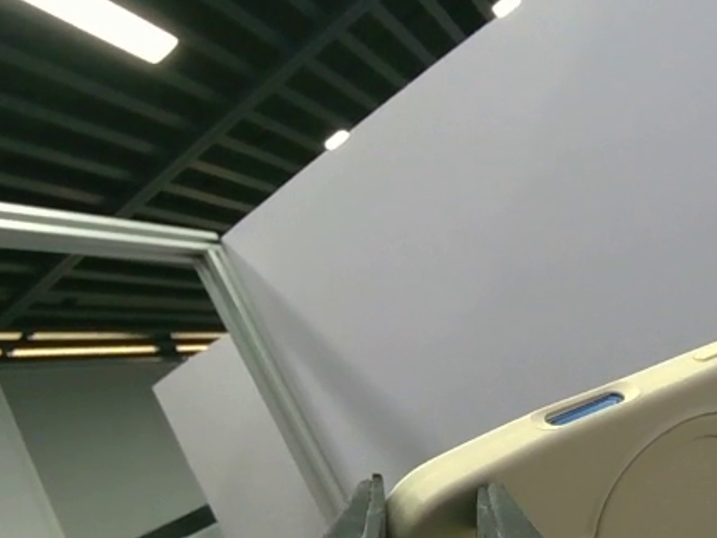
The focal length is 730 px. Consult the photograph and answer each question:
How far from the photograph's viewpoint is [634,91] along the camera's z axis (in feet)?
2.37

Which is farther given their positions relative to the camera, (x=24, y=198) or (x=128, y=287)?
(x=128, y=287)

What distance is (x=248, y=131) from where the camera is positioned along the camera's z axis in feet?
9.52

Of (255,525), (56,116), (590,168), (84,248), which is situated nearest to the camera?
(590,168)

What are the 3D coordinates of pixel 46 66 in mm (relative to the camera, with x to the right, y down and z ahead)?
(-886, -577, 2245)

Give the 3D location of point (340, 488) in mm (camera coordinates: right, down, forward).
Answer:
(-20, 263, 864)

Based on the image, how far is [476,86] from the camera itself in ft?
2.65

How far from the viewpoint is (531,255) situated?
0.77m

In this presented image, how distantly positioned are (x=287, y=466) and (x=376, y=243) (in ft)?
1.40

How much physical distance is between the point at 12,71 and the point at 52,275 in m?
0.94

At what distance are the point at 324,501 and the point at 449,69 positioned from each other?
1.699ft

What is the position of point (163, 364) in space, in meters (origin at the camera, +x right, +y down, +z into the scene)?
(-1.057, 0.530, 4.119)

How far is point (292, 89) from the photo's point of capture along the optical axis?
2811 mm

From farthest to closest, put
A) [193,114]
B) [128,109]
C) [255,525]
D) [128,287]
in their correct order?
[128,287] → [193,114] → [128,109] → [255,525]

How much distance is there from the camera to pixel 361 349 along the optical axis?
2.839 feet

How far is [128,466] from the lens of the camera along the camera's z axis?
136.40 inches

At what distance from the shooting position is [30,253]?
291.8 cm

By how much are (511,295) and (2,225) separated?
1.622ft

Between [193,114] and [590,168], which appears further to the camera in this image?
[193,114]

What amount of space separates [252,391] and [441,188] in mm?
494

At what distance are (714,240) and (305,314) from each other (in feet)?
1.56

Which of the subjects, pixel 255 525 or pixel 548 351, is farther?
pixel 255 525

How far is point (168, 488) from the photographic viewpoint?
11.588 ft
